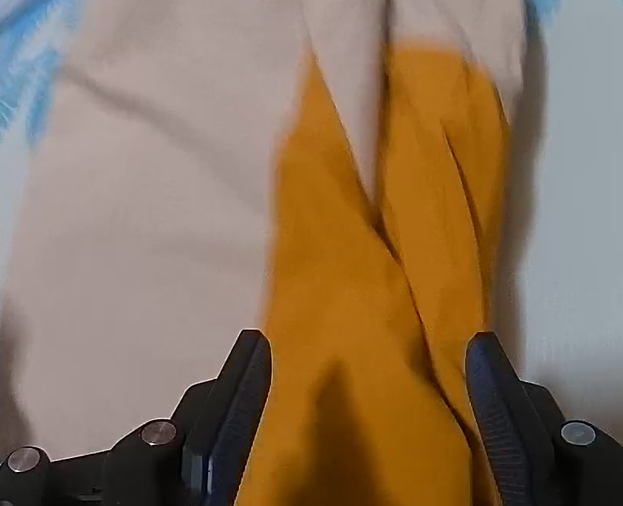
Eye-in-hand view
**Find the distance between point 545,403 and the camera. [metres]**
0.081 metres

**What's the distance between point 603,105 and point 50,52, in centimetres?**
59.6 centimetres

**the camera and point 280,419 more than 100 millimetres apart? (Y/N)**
Y

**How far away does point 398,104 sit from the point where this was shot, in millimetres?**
188 millimetres

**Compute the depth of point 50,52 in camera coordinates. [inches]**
19.8 inches

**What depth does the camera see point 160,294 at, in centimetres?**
19.9 centimetres

